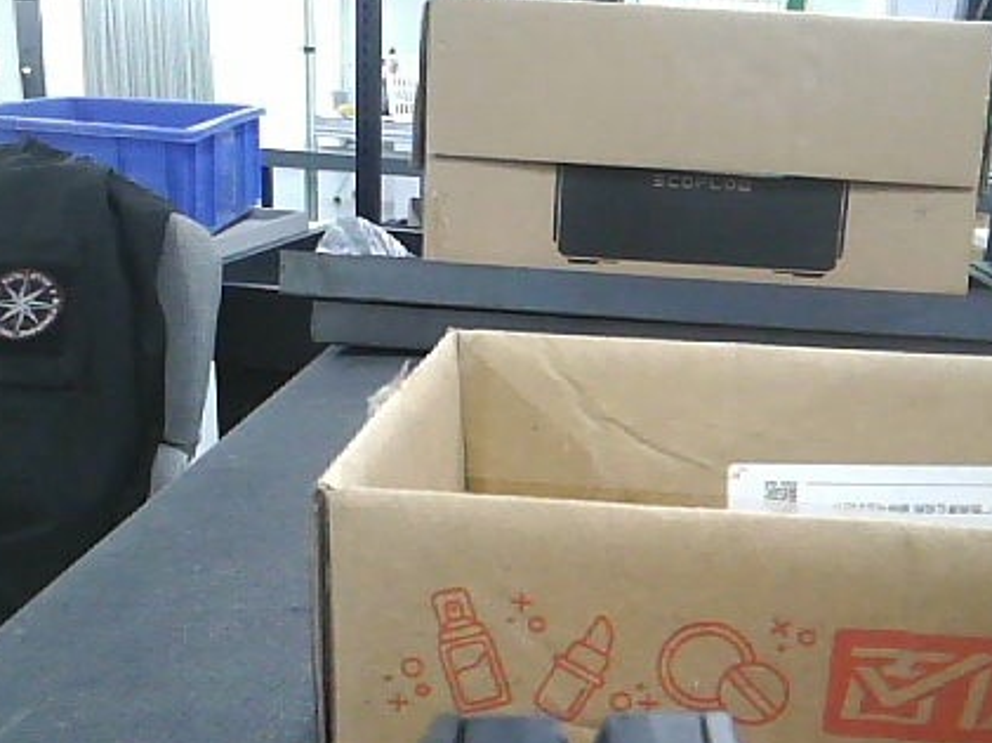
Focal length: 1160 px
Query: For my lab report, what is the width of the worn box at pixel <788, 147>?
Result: Roughly 21.2 cm.
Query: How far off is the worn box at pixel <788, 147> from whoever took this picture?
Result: Close to 95.4 cm.
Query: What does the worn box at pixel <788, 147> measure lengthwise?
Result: Looks like 47.2 cm.
